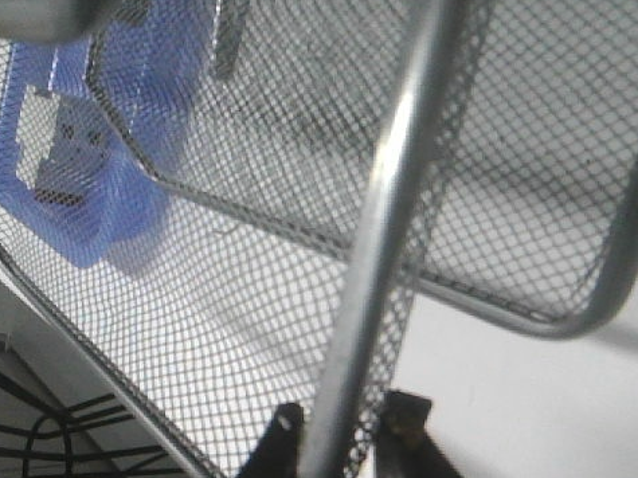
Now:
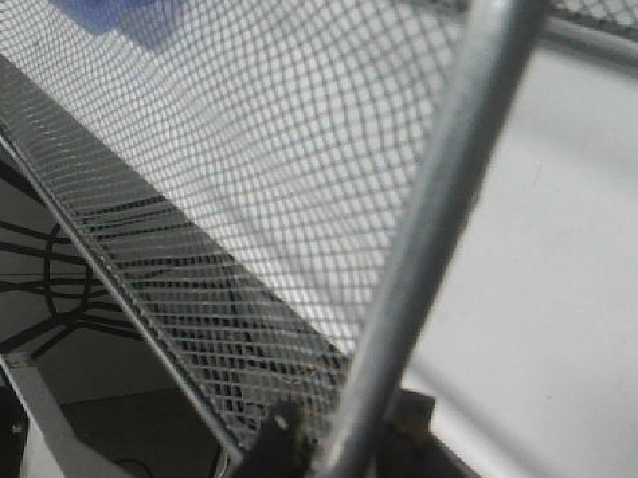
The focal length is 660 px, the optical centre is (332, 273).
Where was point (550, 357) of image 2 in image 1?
out of view
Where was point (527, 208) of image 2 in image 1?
[458, 420]
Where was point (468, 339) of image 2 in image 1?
out of view
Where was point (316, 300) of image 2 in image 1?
out of view
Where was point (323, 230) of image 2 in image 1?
hidden
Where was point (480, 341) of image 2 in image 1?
out of view
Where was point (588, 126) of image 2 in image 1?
[497, 349]
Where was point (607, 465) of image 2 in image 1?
out of view
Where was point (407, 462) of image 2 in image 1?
on the gripper
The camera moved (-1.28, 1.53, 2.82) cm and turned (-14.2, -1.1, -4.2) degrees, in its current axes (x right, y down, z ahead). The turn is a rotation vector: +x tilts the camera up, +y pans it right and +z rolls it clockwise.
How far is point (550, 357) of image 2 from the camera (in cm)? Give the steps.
In image 1: out of view, so can't triangulate
Depth ≈ 18.7 cm
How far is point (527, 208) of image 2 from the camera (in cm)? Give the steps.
In image 1: (458, 420)
Lens distortion: small
Corrected for the turn = (458, 420) rotated by (14.2, 1.1, 4.2) degrees = (463, 263)
Parallax in x = 463 - 527 = -64 px
Pixels from centre = 463 - 332 = 131 px
Depth = (focal length · move right - pixels from centre · move ahead) / parallax = (660 · (-1.28) - 131 · 2.82) / (-64) = (-844.8 - 369.42) / (-64) = -1214.22 / (-64) = 19.0 cm
